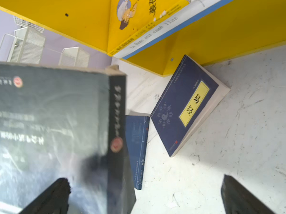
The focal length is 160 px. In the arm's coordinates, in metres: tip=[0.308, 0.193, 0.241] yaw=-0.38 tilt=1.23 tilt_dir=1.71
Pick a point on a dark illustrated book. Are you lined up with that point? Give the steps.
Dark illustrated book: at (23, 128)
Where the gripper would land if it went straight down: (280, 182)
Offset right in the image ≈ -0.039 m
Offset up in the image ≈ 0.031 m
Image right, in the arm's axes = (cos(yaw), sin(yaw)) = (cos(-0.38), sin(-0.38)) = (0.929, -0.371)
Image up, in the arm's axes = (-sin(yaw), cos(yaw)) = (0.371, 0.929)
Move = offset right × image right + offset up × image up = -0.039 × (0.929, -0.371) + 0.031 × (0.371, 0.929) = (-0.025, 0.043) m
New position = tip + move = (0.308, 0.193) + (-0.025, 0.043) = (0.283, 0.236) m
Length of the move = √((-0.025)² + 0.043²) = 0.050 m
Lined up (within 0.02 m)? 0.050 ≥ 0.02, so no
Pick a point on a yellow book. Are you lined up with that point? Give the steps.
Yellow book: at (147, 5)
Where the gripper would land if it went straight down: (280, 182)
Offset right in the image ≈ -0.033 m
Offset up in the image ≈ 0.222 m
Image right, in the arm's axes = (cos(yaw), sin(yaw)) = (cos(-0.38), sin(-0.38)) = (0.929, -0.371)
Image up, in the arm's axes = (-sin(yaw), cos(yaw)) = (0.371, 0.929)
Move = offset right × image right + offset up × image up = -0.033 × (0.929, -0.371) + 0.222 × (0.371, 0.929) = (0.052, 0.218) m
New position = tip + move = (0.308, 0.193) + (0.052, 0.218) = (0.360, 0.411) m
Length of the move = √(0.052² + 0.218²) = 0.224 m
Lined up (within 0.02 m)? 0.224 ≥ 0.02, so no
